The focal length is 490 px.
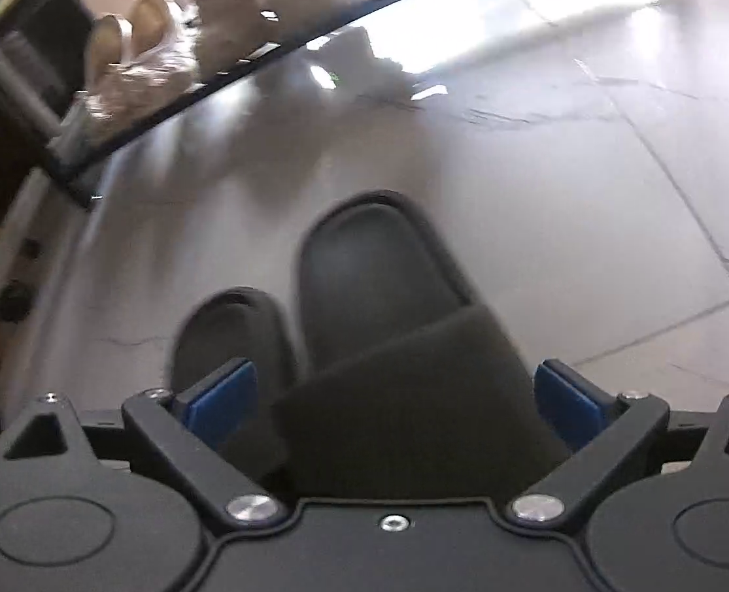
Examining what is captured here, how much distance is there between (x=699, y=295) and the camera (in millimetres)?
208

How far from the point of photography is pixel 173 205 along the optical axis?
45.7 cm

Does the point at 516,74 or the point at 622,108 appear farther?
the point at 516,74

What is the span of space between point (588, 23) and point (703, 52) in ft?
0.360

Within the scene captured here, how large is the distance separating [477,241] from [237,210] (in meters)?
0.217

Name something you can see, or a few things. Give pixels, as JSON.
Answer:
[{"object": "black slide sandal", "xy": [388, 295]}]

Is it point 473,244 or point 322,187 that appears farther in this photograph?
point 322,187

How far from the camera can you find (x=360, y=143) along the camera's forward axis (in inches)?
14.94

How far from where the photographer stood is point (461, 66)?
1.247 feet

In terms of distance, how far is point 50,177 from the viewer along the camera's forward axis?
495 millimetres

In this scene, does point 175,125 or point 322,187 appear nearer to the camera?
point 322,187

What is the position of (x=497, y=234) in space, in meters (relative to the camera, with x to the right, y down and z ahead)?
(0.079, -0.036, 0.282)

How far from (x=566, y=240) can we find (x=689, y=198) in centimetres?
8.1

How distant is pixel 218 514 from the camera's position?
5.8cm

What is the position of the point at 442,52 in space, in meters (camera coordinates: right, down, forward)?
(0.070, -0.221, 0.402)

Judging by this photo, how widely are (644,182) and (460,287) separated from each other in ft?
0.431

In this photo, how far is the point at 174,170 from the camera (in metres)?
0.497

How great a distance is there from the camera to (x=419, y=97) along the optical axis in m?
0.380
